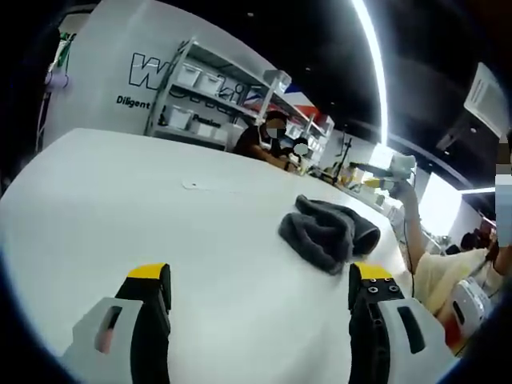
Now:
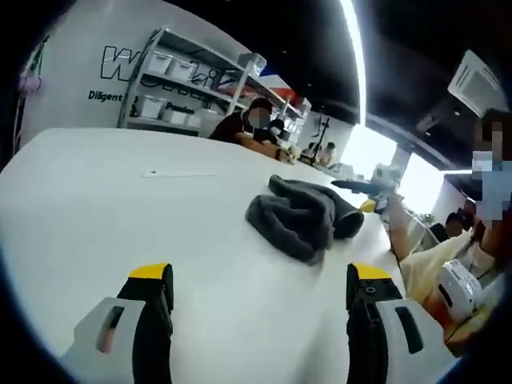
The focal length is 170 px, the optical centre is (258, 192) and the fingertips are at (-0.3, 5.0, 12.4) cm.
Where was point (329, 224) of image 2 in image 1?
[350, 240]
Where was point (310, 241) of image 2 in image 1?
[332, 254]
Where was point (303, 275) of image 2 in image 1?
[325, 284]
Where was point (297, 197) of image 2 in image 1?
[322, 216]
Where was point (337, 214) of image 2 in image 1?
[356, 232]
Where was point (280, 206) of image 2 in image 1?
[309, 223]
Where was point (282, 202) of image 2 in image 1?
[310, 220]
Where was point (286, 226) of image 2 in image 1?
[314, 240]
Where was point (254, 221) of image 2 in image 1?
[286, 236]
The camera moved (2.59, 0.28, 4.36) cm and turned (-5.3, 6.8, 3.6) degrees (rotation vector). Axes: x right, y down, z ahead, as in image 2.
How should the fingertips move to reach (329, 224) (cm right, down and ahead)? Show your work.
Match in image 1: (350, 240)
Lens distortion: too large to triangulate
Depth ≈ 22.0 cm
Right of the camera ≈ 9.9 cm
Down from the camera ≈ 4.5 cm
Offset = (right, down, depth) - fingertips = (9.9, 4.5, 22.0) - (-0.3, 5.0, 12.4) = (10.2, -0.5, 9.6) cm
Is that point where the fingertips would close? no
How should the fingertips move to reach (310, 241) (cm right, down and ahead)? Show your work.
Match in image 1: (332, 254)
Lens distortion: too large to triangulate
Depth ≈ 24.5 cm
Right of the camera ≈ 7.9 cm
Down from the camera ≈ 7.5 cm
Offset = (right, down, depth) - fingertips = (7.9, 7.5, 24.5) - (-0.3, 5.0, 12.4) = (8.2, 2.5, 12.1) cm
Is that point where the fingertips would close? no
